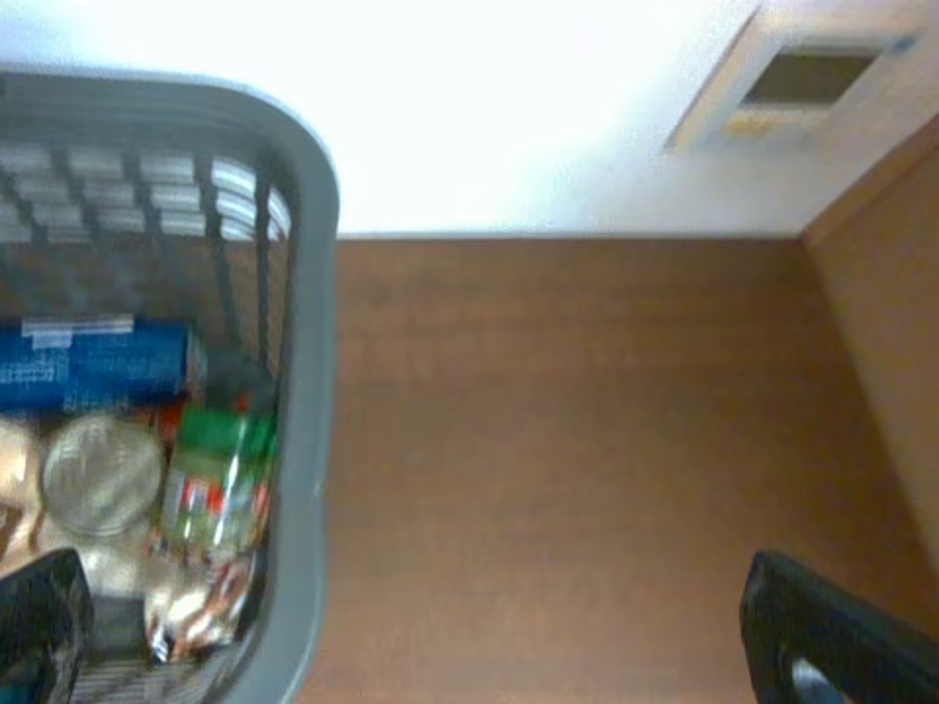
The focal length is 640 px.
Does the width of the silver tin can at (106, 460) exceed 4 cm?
Yep

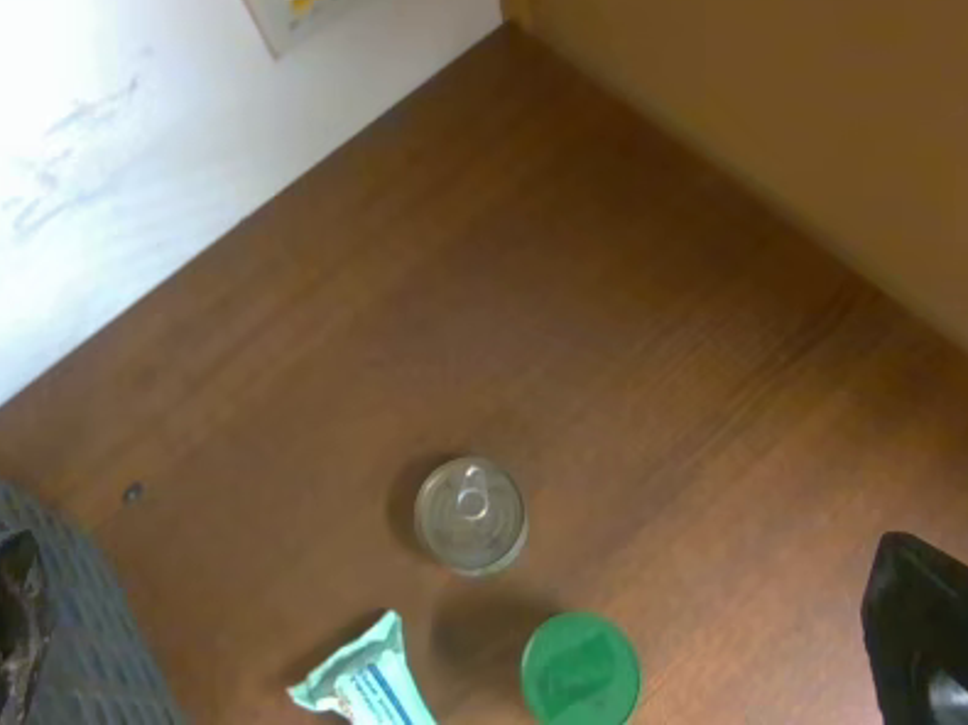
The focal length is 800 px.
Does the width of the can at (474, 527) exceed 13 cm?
Nope

